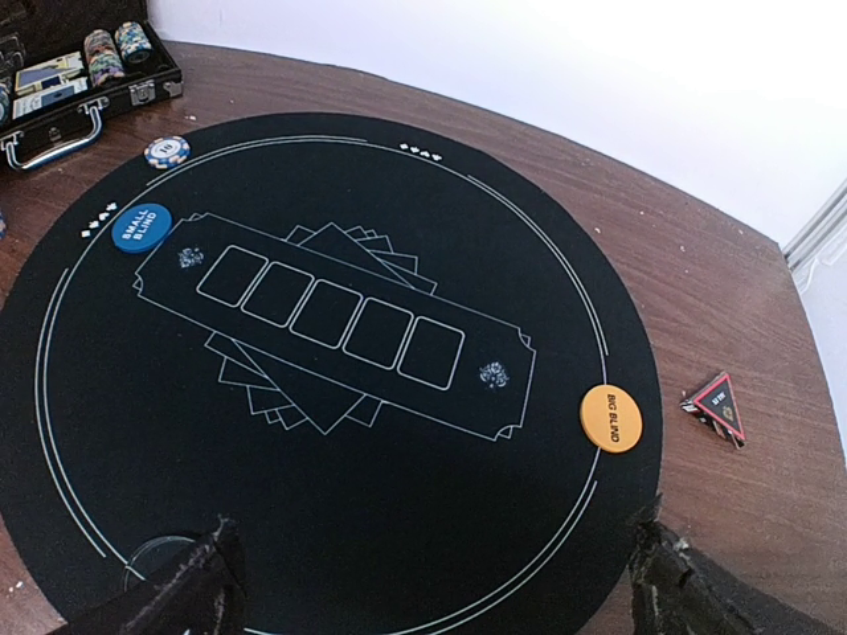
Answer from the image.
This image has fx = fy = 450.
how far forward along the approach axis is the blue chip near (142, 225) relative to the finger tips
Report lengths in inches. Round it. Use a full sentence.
Only counting the approach direction, the blue chip near (142, 225) is forward of the fingertip plane by 9 in.
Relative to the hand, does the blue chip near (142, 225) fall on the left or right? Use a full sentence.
The blue chip near (142, 225) is positioned to the gripper's left.
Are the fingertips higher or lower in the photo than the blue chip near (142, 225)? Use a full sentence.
The fingertips are lower in the photo.
